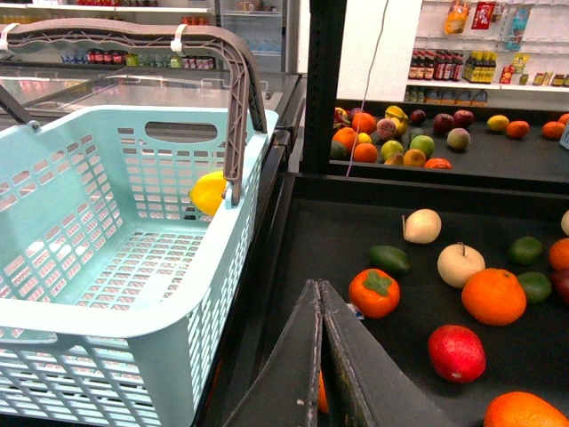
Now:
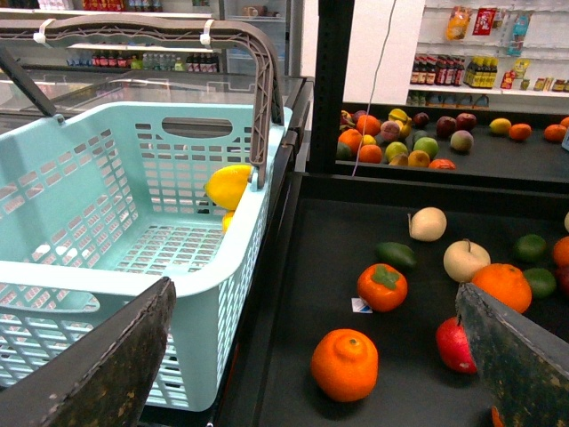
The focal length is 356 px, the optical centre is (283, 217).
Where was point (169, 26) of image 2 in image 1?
[138, 31]
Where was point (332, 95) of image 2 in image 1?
[325, 94]
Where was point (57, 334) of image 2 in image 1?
[18, 362]
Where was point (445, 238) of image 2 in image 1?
[440, 240]
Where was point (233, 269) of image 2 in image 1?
[196, 301]
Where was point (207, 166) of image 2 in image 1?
[192, 172]
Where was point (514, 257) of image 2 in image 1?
[509, 260]
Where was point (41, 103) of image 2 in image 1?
[13, 110]
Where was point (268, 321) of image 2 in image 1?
[256, 331]
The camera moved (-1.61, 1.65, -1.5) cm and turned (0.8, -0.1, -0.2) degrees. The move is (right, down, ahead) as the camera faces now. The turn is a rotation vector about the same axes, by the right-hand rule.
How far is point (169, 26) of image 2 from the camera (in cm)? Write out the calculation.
Same point in image 1: (138, 31)
Lens distortion: small
Without the rotation = (138, 31) rotated by (-0.8, 0.1, 0.2) degrees = (140, 37)
Shift in x = 140 - 169 = -29 px
Pixels from centre = 140 - 283 = -143 px
Depth = (focal length * move right - pixels from centre * move ahead) / shift = (356 * (-1.61) - (-143) * (-1.5)) / (-29) = (-573.16 - 214.5) / (-29) = -787.66 / (-29) = 27.2 cm
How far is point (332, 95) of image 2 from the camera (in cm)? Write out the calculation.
Same point in image 1: (325, 94)
Lens distortion: small
Without the rotation = (325, 94) rotated by (-0.8, 0.1, 0.2) degrees = (326, 100)
Shift in x = 326 - 332 = -6 px, too small to triangulate
Depth ~ 87.0 cm
